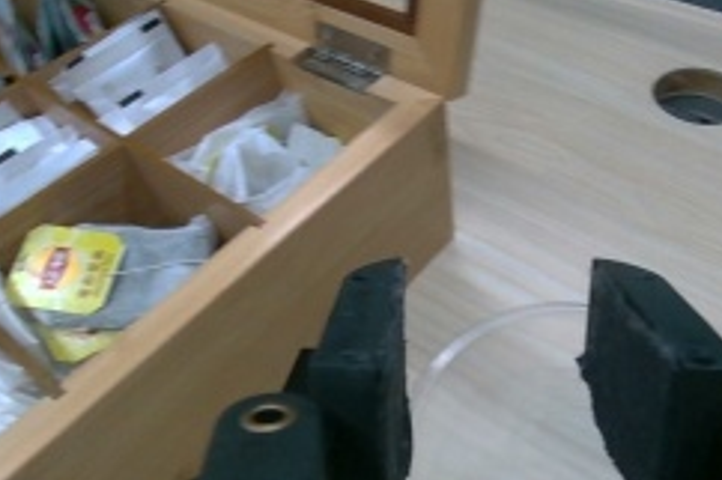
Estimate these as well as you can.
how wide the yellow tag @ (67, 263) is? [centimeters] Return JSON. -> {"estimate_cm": 3.1}
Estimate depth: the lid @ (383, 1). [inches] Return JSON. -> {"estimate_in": 9.5}
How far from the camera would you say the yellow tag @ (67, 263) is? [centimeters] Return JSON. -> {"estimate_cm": 20.5}
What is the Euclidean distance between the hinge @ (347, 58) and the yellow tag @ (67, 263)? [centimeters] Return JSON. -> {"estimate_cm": 12.3}
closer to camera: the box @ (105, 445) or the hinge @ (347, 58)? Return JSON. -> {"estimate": "box"}
